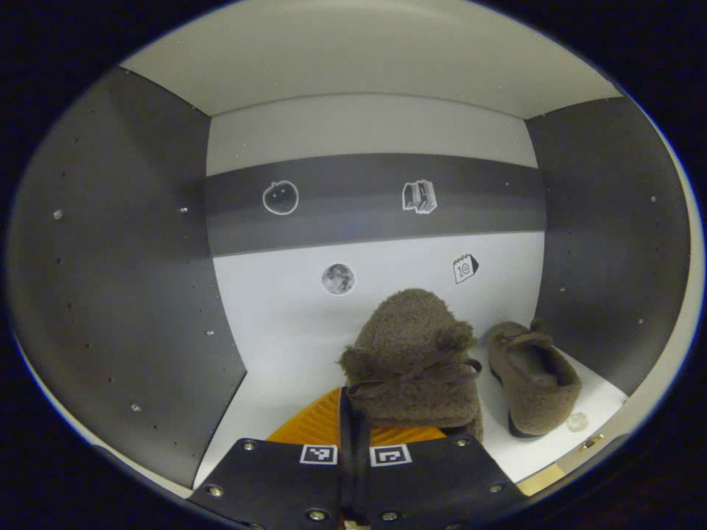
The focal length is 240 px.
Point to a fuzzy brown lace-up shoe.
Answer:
(410, 361)

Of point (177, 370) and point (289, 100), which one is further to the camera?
point (289, 100)

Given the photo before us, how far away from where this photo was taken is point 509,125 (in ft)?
0.818

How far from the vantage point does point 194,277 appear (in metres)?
0.231

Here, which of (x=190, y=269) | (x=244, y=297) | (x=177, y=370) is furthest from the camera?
(x=244, y=297)

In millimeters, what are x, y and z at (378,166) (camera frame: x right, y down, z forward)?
(31, -138, 266)

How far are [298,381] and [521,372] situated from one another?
0.966 ft

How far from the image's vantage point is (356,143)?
0.845 feet

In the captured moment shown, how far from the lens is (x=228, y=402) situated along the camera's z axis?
0.774 ft

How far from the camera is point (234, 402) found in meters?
0.242

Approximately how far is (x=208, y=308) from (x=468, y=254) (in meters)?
0.356

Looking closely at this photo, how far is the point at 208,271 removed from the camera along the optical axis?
267mm

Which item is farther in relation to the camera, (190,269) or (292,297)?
(292,297)

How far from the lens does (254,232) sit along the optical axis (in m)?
0.279

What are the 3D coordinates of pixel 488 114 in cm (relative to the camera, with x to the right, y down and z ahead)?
(21.1, -26.6, 24.6)

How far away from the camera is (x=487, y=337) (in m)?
0.333

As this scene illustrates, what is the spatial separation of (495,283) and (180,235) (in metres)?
0.425

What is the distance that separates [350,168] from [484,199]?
18.8 cm
